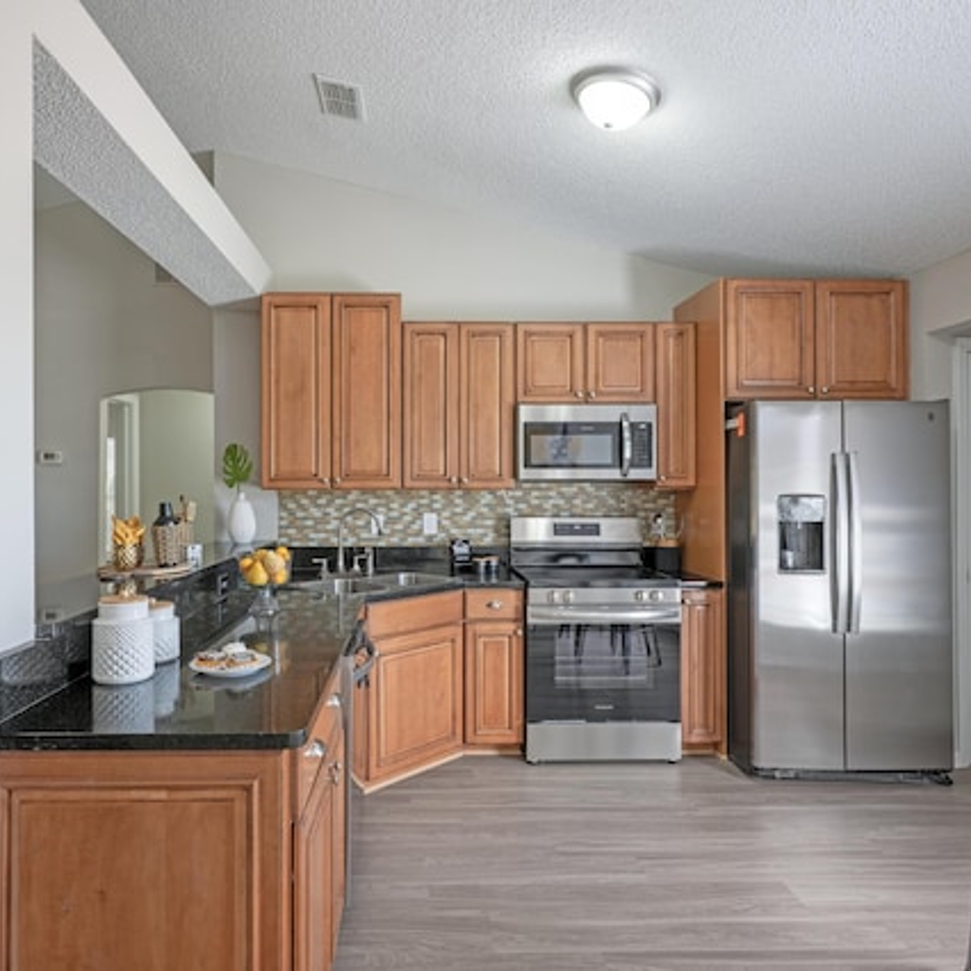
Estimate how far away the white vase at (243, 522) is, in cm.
408.2
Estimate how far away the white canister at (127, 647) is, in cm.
188.1
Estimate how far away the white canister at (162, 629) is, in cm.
211.1
